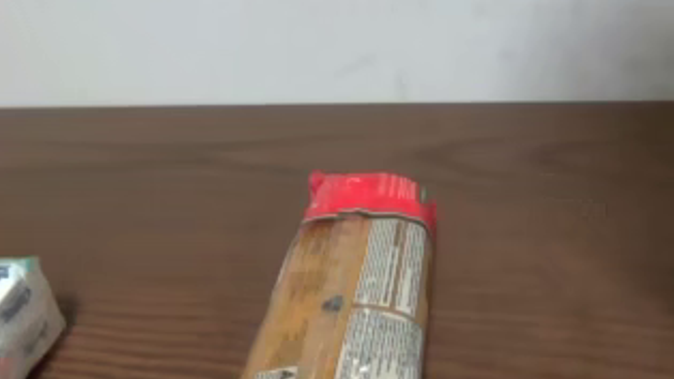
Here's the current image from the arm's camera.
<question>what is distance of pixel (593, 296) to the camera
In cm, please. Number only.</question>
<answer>38.9</answer>
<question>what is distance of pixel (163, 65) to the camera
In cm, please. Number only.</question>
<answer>64.7</answer>
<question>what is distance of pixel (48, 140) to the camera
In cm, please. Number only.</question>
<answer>62.4</answer>
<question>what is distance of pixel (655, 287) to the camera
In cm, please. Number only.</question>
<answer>39.0</answer>
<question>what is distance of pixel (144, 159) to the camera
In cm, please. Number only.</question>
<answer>57.6</answer>
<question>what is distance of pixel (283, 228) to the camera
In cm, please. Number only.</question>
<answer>47.4</answer>
